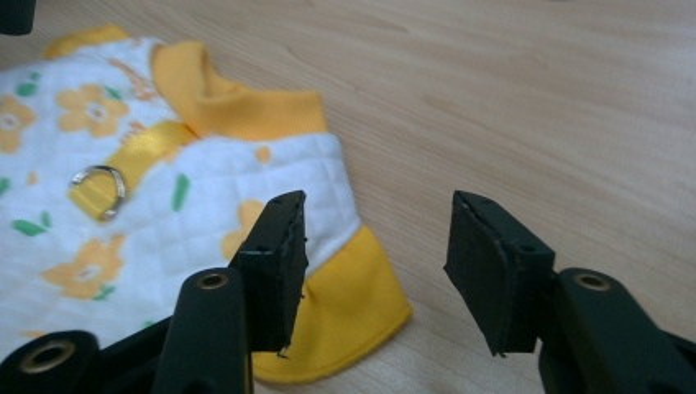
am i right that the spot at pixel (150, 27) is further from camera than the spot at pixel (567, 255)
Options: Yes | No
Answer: Yes
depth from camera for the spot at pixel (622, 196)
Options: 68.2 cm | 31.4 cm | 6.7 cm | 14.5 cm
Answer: 14.5 cm
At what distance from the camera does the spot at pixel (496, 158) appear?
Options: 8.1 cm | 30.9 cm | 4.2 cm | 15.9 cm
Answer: 15.9 cm
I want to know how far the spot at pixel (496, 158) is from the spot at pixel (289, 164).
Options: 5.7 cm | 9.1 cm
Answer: 9.1 cm
